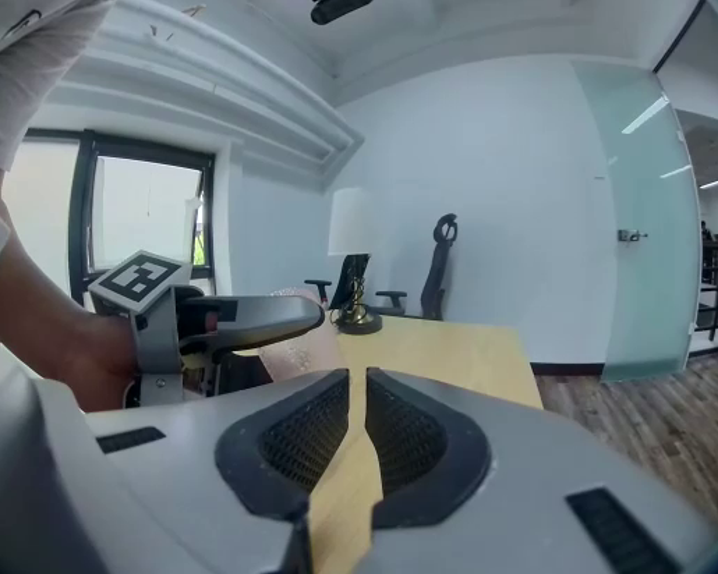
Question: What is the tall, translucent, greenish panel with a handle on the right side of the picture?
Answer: It is a glass door.

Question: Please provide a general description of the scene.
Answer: The photograph shows an indoor room with pale walls, a light wooden table and a dark-framed window, viewed over the jaws of a gripper. A second gripper device bearing a black-and-white square marker is held by a person on the left, while a lamp and office seating are visible farther back. A frosted glass door stands on the right above a wood-look floor.

Question: Estimate, in the real 3D scene, the distance from the surface at [273, 241] to the point at [296, 354].
Answer: Roughly 1.55 meters in a straight line.

Question: For this image, determine the depth of the point at [296, 354].
Answer: Estimated at 0.17 meters.

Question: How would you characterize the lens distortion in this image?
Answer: Strong wide-angle, fisheye-like distortion.

